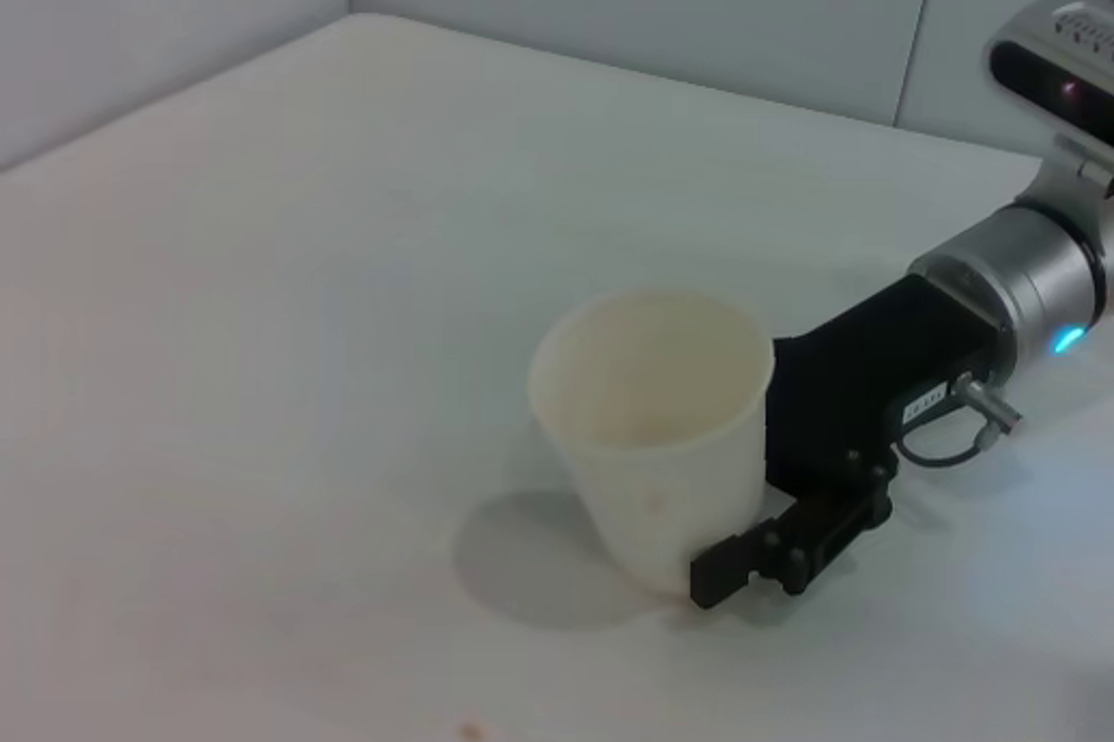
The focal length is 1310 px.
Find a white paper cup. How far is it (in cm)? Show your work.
Position in the image: (648, 379)
Endpoints: (609, 297), (736, 531)
Span in the image = √((736 − 609)² + (531 − 297)²) = 266 px
Real span ≈ 8.4 cm
Distance from the camera = focal length × real span / span in the image = 1310 × 8.4 / 266 = 41.4 cm
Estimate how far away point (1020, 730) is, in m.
0.40
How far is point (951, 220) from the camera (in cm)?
74.7
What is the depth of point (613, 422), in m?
0.42
